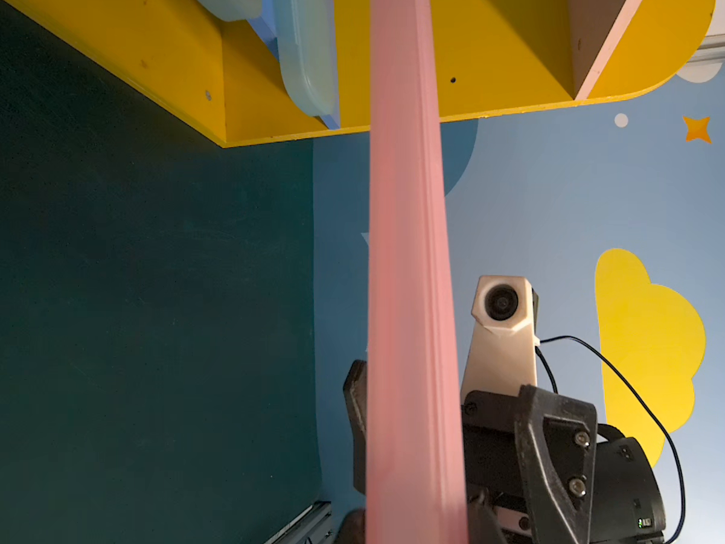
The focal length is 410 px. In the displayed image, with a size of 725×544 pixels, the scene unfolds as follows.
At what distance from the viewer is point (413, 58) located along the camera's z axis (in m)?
0.12

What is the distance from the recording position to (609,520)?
0.22 meters

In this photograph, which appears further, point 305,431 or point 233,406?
point 305,431

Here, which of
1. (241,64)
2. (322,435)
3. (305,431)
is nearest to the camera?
(241,64)

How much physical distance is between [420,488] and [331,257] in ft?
2.29

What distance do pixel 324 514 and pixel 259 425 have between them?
0.25m

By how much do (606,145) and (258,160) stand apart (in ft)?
2.01

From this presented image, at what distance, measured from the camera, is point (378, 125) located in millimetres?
114

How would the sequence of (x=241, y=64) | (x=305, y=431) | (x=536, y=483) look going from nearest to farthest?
(x=536, y=483) → (x=241, y=64) → (x=305, y=431)

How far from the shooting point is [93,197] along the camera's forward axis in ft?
1.11

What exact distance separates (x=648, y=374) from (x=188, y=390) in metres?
0.69

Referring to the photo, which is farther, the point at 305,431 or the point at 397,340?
the point at 305,431

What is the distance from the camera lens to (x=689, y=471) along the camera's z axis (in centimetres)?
58.5

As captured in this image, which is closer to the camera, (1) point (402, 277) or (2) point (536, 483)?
(1) point (402, 277)

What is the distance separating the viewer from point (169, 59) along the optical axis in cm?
41.0

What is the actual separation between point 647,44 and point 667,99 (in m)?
0.43

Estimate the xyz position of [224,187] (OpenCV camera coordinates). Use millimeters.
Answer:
(-152, -89, 500)

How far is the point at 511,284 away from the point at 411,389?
173mm

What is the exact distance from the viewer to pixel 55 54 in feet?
1.05

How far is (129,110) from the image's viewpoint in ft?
1.24

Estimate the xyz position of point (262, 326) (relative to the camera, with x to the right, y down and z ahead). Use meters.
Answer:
(-0.126, 0.070, 0.565)

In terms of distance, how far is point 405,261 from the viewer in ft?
0.32

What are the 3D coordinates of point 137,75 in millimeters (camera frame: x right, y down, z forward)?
(-180, -151, 375)
